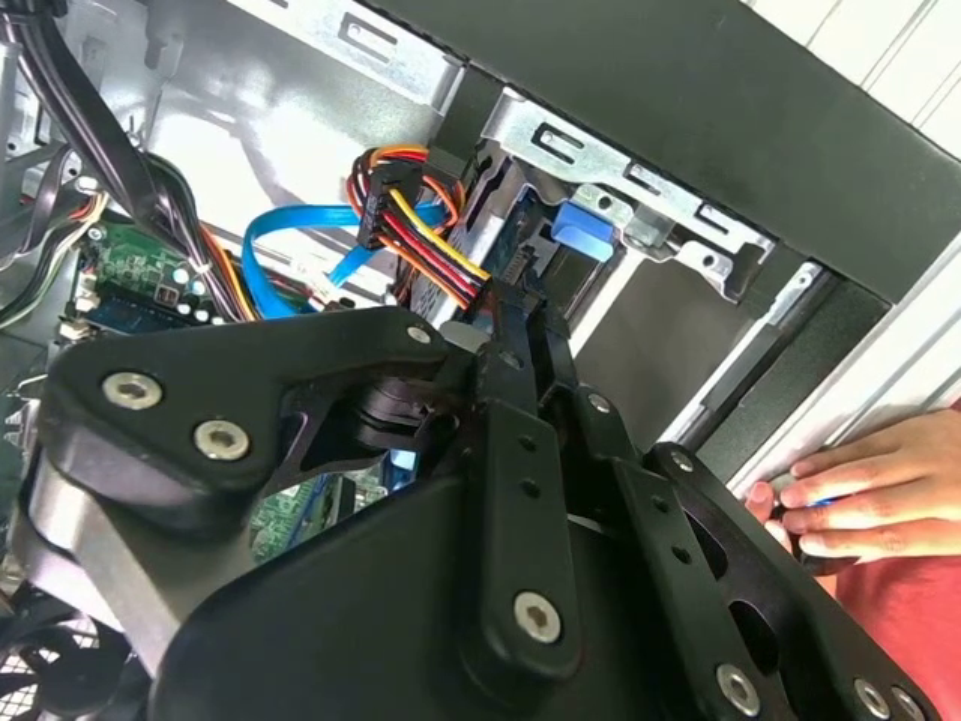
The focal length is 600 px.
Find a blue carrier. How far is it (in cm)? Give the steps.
Location: (578, 229)
Opposite edges: (554, 217), (611, 244)
Size in the image = sqrt((611 - 554)^2 + (244 - 217)^2) = 63 px
Physical size: about 1.7 cm
Distance = focal length * physical size / size in the image = 600 * 1.7 / 63 = 16.2 cm
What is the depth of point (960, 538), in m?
0.37
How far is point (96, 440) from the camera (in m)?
0.07
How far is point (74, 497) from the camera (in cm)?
7.0
